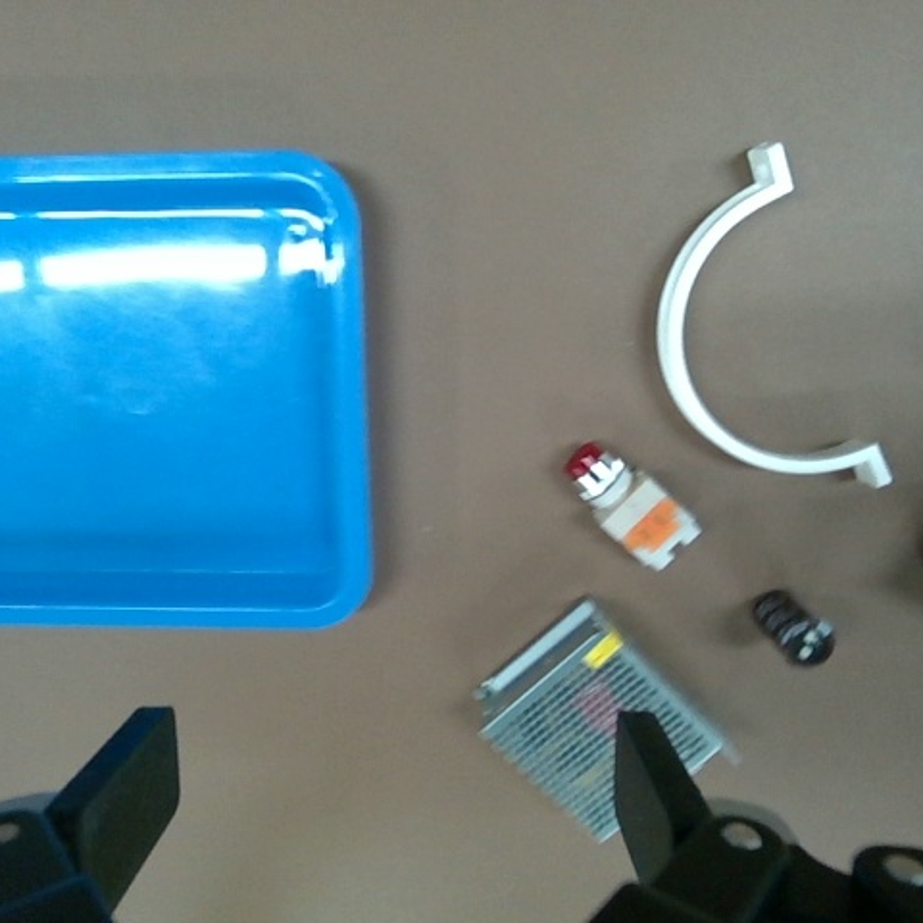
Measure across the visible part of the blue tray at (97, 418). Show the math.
Actual size ~ 26.4 cm
Edge pixels: (96, 156), (96, 623)
Apparent size = 623 - 156 = 467 px
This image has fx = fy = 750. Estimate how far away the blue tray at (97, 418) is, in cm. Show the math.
Depth = focal length * actual size / apparent size = 750 * 26.4 / 467 = 42.4 cm
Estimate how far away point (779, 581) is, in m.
0.457
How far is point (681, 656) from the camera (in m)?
0.471
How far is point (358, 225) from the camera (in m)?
0.388
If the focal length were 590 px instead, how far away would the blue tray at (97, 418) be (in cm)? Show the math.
Depth = focal length * actual size / apparent size = 590 * 26.4 / 467 = 33.4 cm
